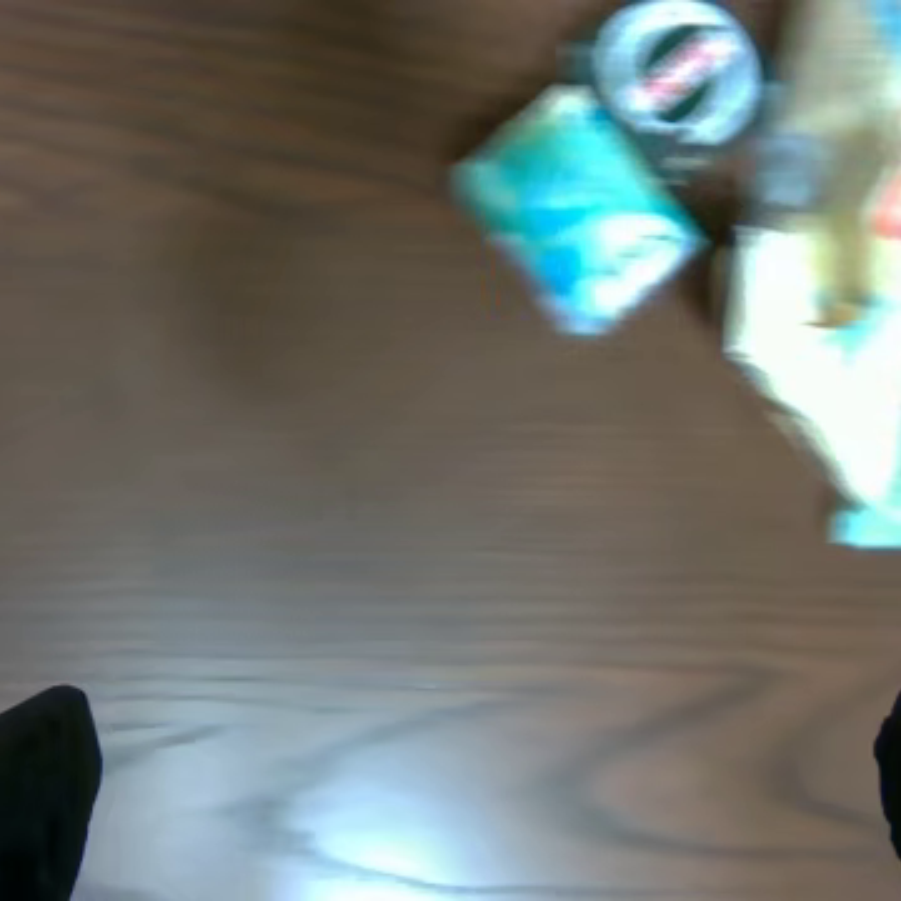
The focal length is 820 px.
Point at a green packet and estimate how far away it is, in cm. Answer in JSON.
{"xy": [561, 191], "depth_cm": 28.0}
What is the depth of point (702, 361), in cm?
32.9
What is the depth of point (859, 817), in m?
0.344
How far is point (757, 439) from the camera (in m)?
0.334
